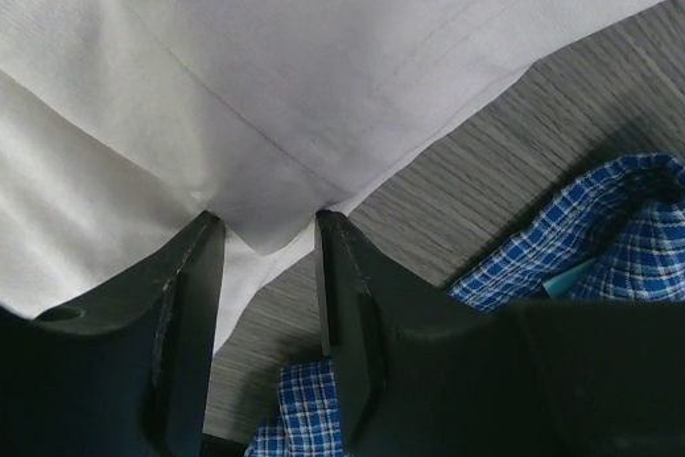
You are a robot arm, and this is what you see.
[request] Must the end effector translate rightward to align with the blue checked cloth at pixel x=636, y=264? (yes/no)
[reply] yes
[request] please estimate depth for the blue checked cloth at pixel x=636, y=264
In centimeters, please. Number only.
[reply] 13.6
